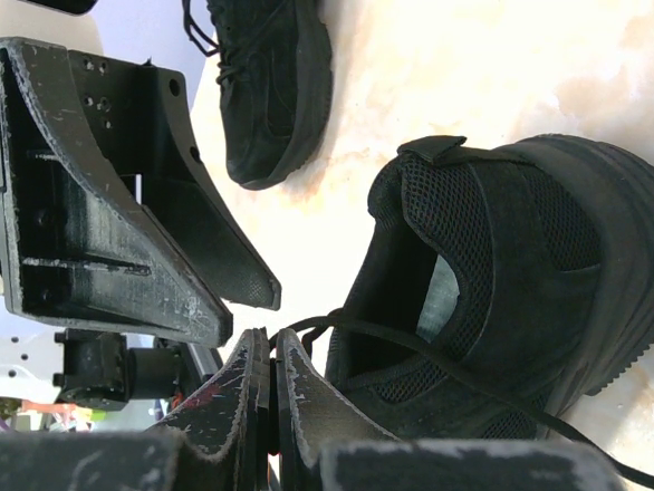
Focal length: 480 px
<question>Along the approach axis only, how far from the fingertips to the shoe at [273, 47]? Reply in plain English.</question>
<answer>Only counting the approach direction, the shoe at [273, 47] is forward of the fingertip plane by 29.7 cm.</answer>
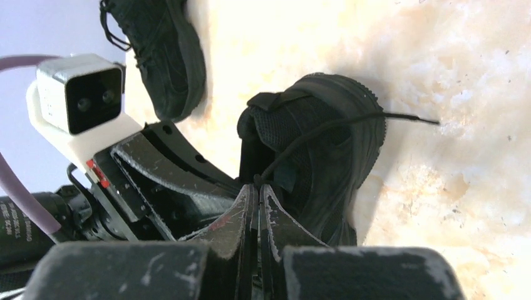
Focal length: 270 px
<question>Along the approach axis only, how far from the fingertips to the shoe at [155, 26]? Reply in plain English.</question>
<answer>Only counting the approach direction, the shoe at [155, 26] is forward of the fingertip plane by 28.5 cm.</answer>
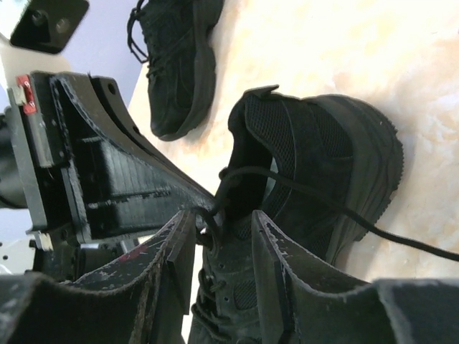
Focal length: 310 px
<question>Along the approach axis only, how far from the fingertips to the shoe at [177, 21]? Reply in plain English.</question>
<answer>Only counting the approach direction, the shoe at [177, 21] is forward of the fingertip plane by 34.6 cm.</answer>
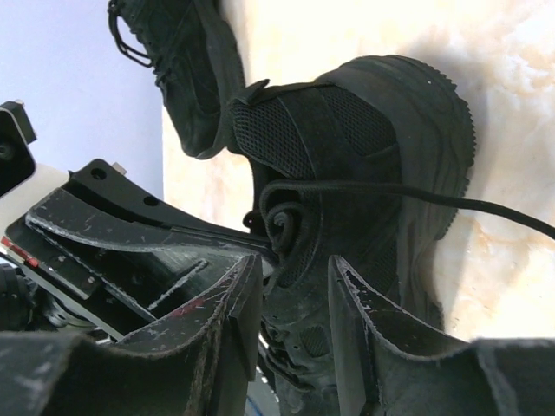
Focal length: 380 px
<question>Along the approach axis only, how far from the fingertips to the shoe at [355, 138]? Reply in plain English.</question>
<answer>Only counting the approach direction, the shoe at [355, 138] is forward of the fingertip plane by 5.0 cm.</answer>
